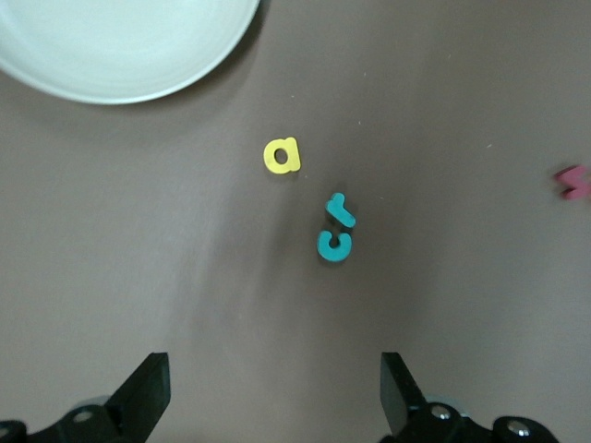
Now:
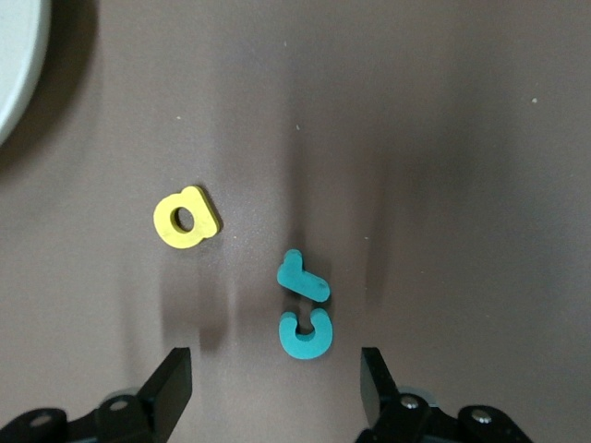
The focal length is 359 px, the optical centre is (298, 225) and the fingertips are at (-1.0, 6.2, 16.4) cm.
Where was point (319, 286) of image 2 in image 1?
[349, 217]
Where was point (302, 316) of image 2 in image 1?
[333, 234]
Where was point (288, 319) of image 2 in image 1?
[326, 233]
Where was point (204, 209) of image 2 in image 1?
[296, 153]
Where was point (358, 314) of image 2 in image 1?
[368, 242]
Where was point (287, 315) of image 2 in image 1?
[325, 231]
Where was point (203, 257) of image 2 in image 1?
[284, 183]
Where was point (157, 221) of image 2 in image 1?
[265, 153]
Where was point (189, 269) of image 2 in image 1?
[274, 188]
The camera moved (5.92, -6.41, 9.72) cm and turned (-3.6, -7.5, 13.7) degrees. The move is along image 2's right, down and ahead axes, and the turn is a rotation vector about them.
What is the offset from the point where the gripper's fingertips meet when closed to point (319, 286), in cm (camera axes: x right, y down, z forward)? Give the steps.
Match in image 1: (349, 217)
Lens distortion: small
Corrected for the turn = (349, 217) rotated by (3.6, 7.5, -13.7) degrees = (392, 176)
Disparity in y = 176 - 286 = -110 px
Pixels from centre = 176 - 225 = -49 px
Depth = (focal length * move down - pixels from centre * move ahead) / disparity = (359 * (-6.41) - (-49) * 9.72) / (-110) = (-2301.19 - (-476.28)) / (-110) = -1824.91 / (-110) = 16.6 cm
Right of the camera = (x - centre x) * depth / focal length = (319 - 298) * 16.6 / 359 = 1.0 cm
Down from the camera = (y - centre y) * depth / focal length = (286 - 225) * 16.6 / 359 = 2.8 cm
From the fingertips = (right, down, depth) - fingertips = (1.0, 2.8, 16.6) - (-1.0, 6.2, 16.4) = (2.0, -3.4, 0.2) cm
Would closing now pinch that exact spot? no
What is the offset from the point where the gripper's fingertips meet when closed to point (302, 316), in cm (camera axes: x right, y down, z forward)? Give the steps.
Match in image 1: (333, 234)
Lens distortion: small
Corrected for the turn = (333, 234) rotated by (3.6, 7.5, -13.7) degrees = (379, 197)
Disparity in y = 197 - 316 = -119 px
Pixels from centre = 197 - 225 = -28 px
Depth = (focal length * move down - pixels from centre * move ahead) / disparity = (359 * (-6.41) - (-28) * 9.72) / (-119) = (-2301.19 - (-272.16)) / (-119) = -2029.03 / (-119) = 17.1 cm
Right of the camera = (x - centre x) * depth / focal length = (302 - 298) * 17.1 / 359 = 0.2 cm
Down from the camera = (y - centre y) * depth / focal length = (316 - 225) * 17.1 / 359 = 4.3 cm
From the fingertips = (right, down, depth) - fingertips = (0.2, 4.3, 17.1) - (-1.0, 6.2, 16.4) = (1.2, -1.9, 0.7) cm
Would closing now pinch that exact spot? no
